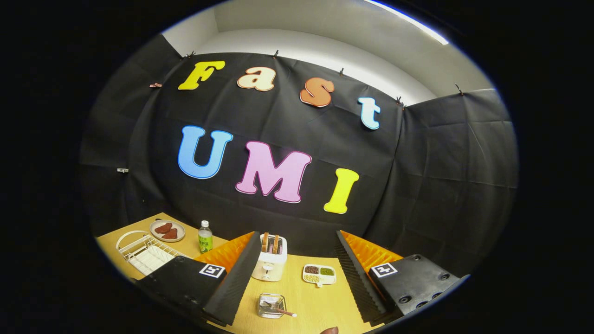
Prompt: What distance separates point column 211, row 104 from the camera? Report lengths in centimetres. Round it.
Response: About 68 centimetres.

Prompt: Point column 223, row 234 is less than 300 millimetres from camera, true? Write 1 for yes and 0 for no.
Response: 0

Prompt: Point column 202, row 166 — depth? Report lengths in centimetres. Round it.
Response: 68 centimetres, roughly.

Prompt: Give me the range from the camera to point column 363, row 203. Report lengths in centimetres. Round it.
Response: Point column 363, row 203 sits about 88 centimetres away.

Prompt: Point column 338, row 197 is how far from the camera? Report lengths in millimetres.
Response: Point column 338, row 197 sits about 842 millimetres away.

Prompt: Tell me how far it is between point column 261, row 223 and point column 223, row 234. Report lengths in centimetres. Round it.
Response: Best guess: 24 centimetres.

